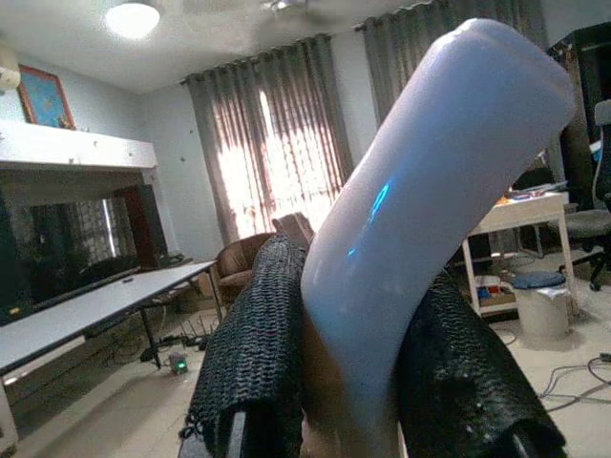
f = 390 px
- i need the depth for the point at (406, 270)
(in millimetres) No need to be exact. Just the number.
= 65
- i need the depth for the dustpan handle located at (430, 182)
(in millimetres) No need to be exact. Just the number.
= 64
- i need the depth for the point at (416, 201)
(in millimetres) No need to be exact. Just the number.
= 64
